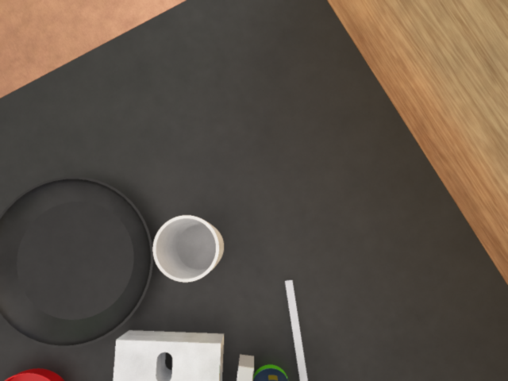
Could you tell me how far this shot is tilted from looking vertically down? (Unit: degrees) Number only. 7
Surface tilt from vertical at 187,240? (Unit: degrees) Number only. 90
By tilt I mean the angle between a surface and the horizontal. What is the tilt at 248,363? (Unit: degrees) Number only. 89
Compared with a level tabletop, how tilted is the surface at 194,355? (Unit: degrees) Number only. 0
